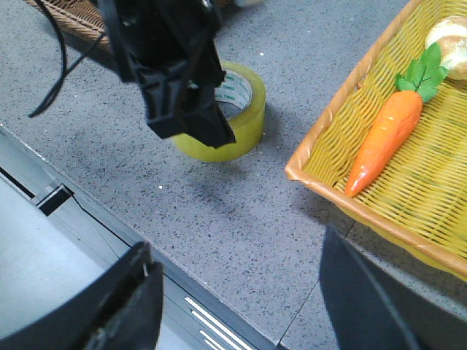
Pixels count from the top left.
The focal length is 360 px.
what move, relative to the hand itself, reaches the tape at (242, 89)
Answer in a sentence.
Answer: The gripper-frame move from the fingertips to the tape at (242, 89) is 7 mm right, 10 mm up and 312 mm forward.
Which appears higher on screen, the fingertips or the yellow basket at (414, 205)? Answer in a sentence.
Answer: The yellow basket at (414, 205) is higher in the shot.
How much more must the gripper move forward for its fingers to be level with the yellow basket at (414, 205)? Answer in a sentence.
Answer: Looking down the gripper's axis, the fingertips are behind the yellow basket at (414, 205) by 212 mm.
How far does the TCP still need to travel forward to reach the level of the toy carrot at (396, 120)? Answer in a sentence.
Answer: Counting only the direction the gripper points, the toy carrot at (396, 120) is ahead of the jaw tips by 257 mm.
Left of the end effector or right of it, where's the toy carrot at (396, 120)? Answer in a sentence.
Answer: In the photo, the toy carrot at (396, 120) is found to the right of the gripper.
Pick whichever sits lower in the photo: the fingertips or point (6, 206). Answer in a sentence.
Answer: The fingertips are lower in the photo.
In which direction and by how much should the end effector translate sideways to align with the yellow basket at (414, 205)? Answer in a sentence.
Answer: Relative to the jaws, the side-to-side position of the yellow basket at (414, 205) is 169 mm right.
